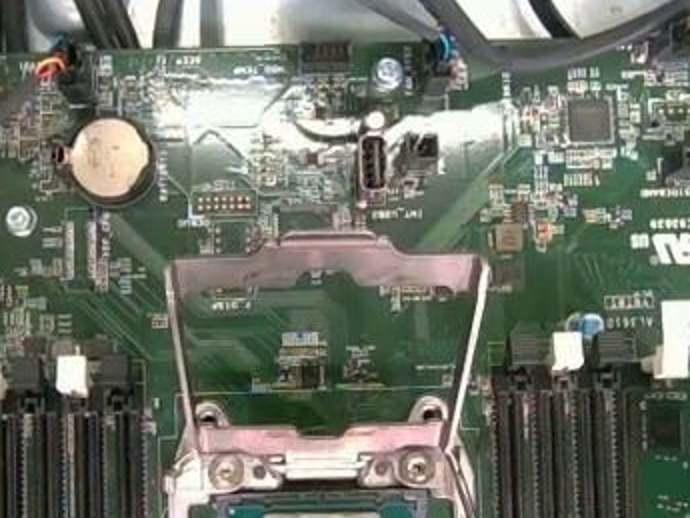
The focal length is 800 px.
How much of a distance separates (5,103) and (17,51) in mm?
40

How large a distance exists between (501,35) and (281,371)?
0.111 meters

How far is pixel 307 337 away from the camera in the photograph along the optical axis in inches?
7.82

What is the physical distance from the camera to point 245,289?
0.197 metres

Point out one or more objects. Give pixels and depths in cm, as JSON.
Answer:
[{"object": "cpu cover", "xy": [327, 255], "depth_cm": 19.3}]

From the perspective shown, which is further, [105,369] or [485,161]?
[485,161]

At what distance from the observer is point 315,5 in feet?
0.745

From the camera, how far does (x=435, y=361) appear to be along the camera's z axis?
200mm

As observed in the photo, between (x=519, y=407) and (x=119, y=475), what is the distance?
0.327ft

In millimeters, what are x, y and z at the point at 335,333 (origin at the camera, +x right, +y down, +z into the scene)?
(-3, 19, 199)

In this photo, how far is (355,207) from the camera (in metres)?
0.205

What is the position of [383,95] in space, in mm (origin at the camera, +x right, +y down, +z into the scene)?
(9, -42, 210)

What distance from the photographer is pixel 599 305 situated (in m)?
0.205

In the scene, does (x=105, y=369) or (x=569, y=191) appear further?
(x=569, y=191)

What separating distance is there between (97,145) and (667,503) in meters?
0.160

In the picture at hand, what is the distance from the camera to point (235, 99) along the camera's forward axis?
207 millimetres

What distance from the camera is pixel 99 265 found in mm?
198
